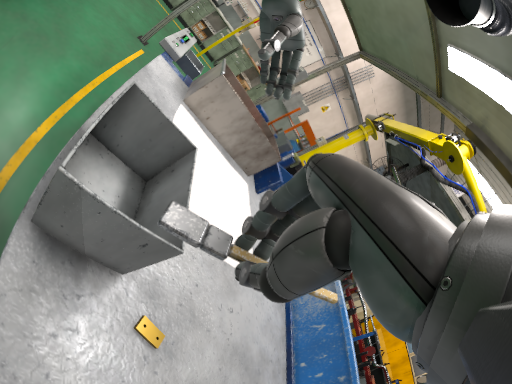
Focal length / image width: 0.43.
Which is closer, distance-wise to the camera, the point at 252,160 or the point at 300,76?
the point at 252,160

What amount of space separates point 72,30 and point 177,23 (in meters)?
3.33

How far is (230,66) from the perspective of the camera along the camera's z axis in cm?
467.4

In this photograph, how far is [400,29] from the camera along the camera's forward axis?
4.367 ft

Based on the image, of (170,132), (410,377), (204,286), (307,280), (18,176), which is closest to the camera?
(307,280)

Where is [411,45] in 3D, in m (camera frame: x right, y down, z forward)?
(1.393, -1.312, 1.336)

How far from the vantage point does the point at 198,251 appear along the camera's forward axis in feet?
1.56

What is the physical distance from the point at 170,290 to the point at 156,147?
0.26m

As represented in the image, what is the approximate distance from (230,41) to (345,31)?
318.8 cm

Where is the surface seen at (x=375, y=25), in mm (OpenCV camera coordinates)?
(1290, -1797, 1676)

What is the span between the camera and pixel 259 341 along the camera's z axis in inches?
20.15

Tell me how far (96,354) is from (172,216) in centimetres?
22.9

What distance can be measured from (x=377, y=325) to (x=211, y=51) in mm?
8902

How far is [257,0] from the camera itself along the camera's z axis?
3979mm

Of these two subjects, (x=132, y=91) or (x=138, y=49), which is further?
(x=138, y=49)

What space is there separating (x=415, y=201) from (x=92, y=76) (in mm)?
1936

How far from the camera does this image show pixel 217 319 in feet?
1.38

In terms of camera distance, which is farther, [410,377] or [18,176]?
[410,377]

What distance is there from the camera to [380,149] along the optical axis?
25.611 feet

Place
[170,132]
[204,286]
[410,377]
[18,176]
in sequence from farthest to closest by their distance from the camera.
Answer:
[410,377], [18,176], [204,286], [170,132]

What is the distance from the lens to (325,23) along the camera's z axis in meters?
4.31

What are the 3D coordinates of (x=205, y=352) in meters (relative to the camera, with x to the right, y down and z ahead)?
(-0.097, 0.308, 0.341)

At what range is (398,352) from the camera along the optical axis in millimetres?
4459
